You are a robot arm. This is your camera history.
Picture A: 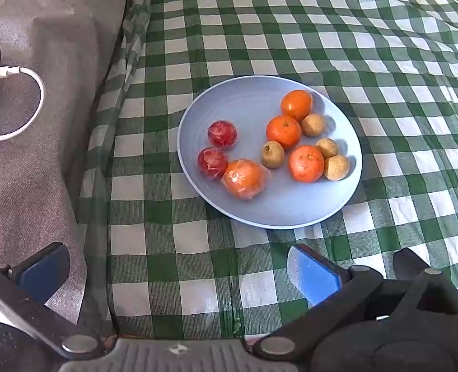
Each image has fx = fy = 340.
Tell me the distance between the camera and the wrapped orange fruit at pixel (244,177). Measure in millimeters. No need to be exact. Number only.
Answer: 306
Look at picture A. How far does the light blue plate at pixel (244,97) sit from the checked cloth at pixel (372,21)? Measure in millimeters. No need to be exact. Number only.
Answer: 326
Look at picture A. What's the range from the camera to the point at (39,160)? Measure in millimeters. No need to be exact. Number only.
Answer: 214
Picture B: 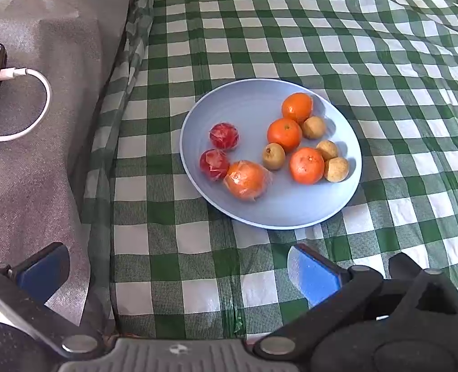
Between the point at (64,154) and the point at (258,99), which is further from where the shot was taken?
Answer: point at (258,99)
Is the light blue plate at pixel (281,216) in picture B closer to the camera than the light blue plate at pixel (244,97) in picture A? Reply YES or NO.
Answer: YES
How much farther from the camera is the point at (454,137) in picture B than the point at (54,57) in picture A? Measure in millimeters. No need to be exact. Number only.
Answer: 137
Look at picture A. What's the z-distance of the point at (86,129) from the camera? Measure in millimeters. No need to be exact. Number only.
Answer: 329
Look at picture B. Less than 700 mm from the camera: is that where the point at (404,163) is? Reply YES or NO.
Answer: YES
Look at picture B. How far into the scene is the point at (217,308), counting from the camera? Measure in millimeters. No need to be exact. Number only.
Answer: 285
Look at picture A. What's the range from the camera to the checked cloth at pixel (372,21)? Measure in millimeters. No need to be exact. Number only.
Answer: 506
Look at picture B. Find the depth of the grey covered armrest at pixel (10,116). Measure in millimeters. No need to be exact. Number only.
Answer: 204
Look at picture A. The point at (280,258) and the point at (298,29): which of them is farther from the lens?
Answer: point at (298,29)
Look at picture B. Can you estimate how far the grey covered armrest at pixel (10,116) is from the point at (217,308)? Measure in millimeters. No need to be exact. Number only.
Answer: 233
